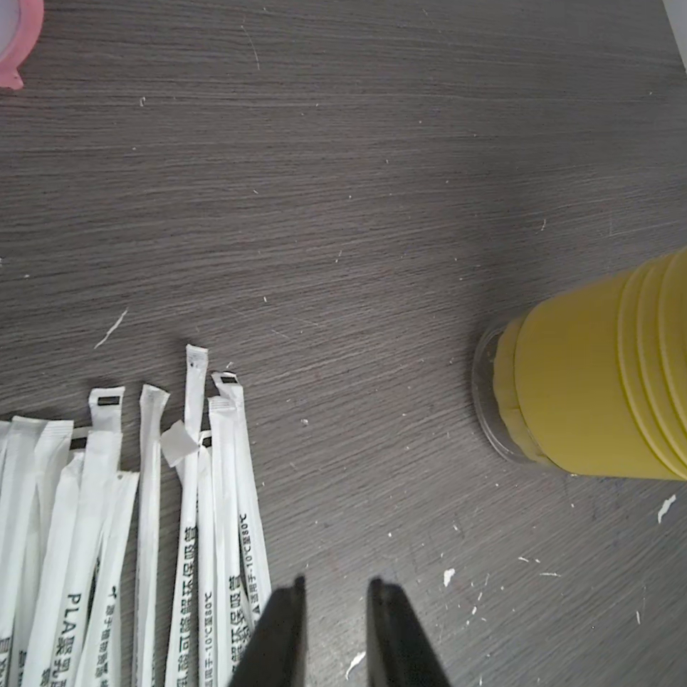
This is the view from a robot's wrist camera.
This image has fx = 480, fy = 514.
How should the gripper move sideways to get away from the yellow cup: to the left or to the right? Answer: left
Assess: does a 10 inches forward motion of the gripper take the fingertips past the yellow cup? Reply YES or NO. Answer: YES
